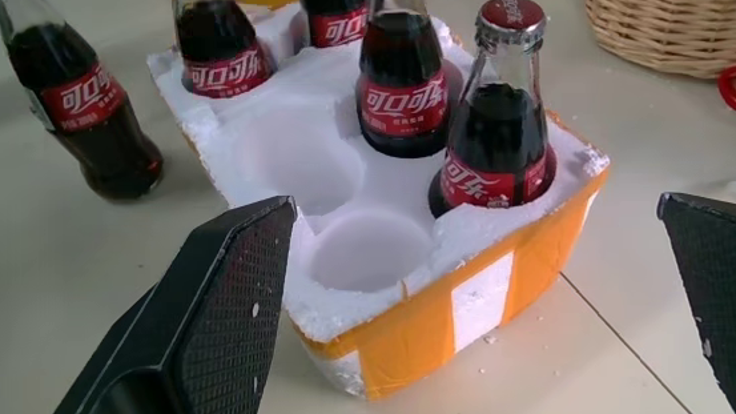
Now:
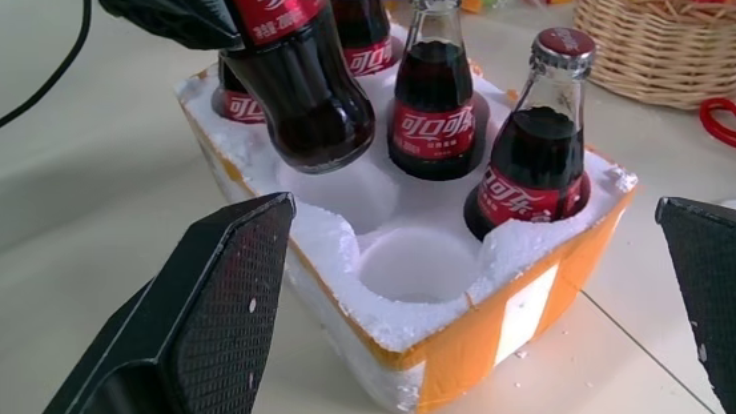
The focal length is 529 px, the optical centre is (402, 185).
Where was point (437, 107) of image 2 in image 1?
[400, 81]
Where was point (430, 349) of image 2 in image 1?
[360, 339]
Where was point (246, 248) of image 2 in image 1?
on the gripper
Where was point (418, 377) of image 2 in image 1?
[355, 365]
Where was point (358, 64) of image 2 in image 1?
[334, 33]
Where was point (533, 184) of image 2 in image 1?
[487, 167]
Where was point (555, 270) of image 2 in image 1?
[511, 258]
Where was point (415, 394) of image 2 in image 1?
[359, 380]
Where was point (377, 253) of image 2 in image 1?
[333, 236]
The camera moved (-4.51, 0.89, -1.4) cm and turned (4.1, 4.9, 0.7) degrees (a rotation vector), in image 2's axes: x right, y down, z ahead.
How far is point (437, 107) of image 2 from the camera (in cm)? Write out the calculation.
Same point in image 1: (400, 81)
Lens distortion: small
Without the rotation = (400, 81) rotated by (-4.1, -4.9, -0.7) degrees = (354, 120)
Parallax in x = 354 - 437 = -83 px
Pixels from centre = 354 - 402 = -48 px
Depth = (focal length * move right - pixels from centre * move ahead) / parallax = (529 * (-4.51) - (-48) * (-1.4)) / (-83) = (-2385.79 - 67.2) / (-83) = -2452.99 / (-83) = 29.6 cm
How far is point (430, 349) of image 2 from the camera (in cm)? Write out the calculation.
Same point in image 1: (360, 339)
Lens distortion: small
Without the rotation = (360, 339) rotated by (-4.1, -4.9, -0.7) degrees = (315, 384)
Parallax in x = 315 - 430 = -115 px
Pixels from centre = 315 - 402 = -87 px
Depth = (focal length * move right - pixels from centre * move ahead) / parallax = (529 * (-4.51) - (-87) * (-1.4)) / (-115) = (-2385.79 - 121.8) / (-115) = -2507.59 / (-115) = 21.8 cm
